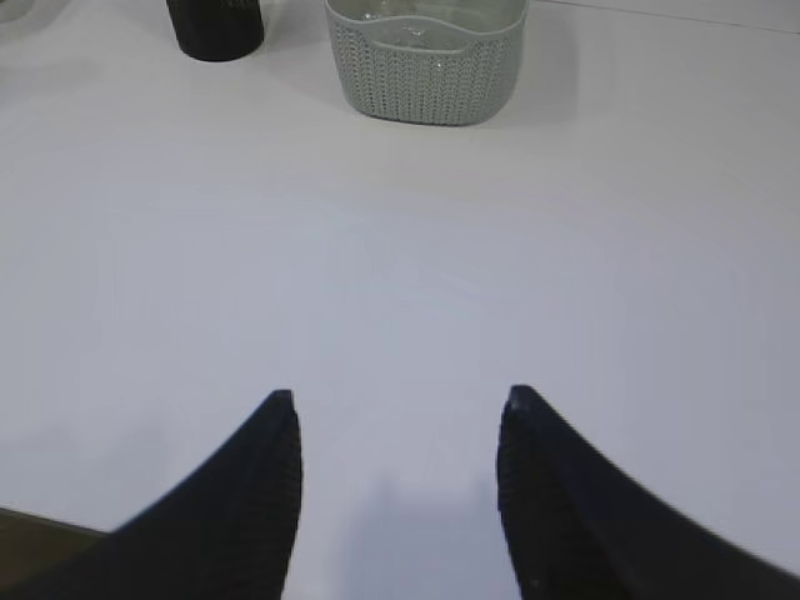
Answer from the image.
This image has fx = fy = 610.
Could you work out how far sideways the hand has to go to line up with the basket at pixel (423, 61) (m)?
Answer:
0.027 to the right
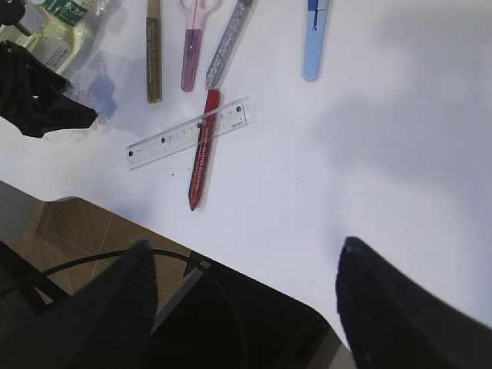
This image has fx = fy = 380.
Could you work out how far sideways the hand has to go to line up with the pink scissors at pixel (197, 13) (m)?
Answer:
0.045 to the left
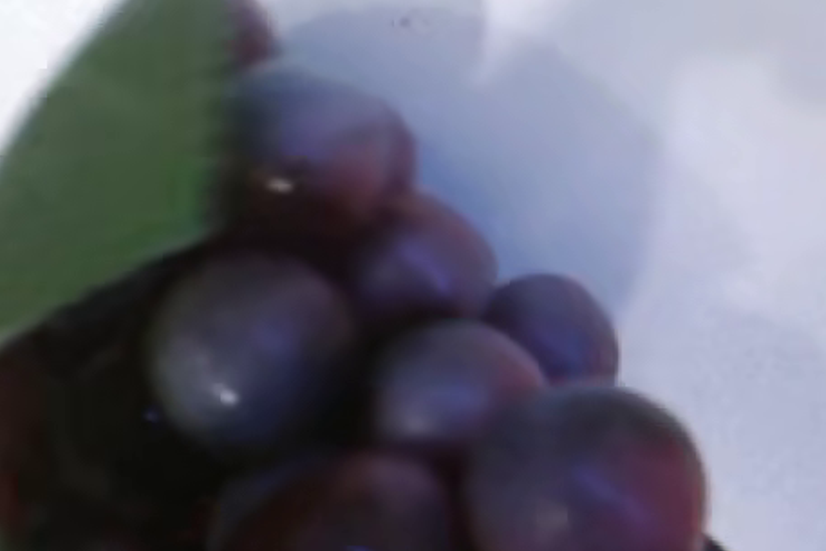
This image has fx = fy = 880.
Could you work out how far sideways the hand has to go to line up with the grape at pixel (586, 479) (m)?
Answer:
0.011 to the right
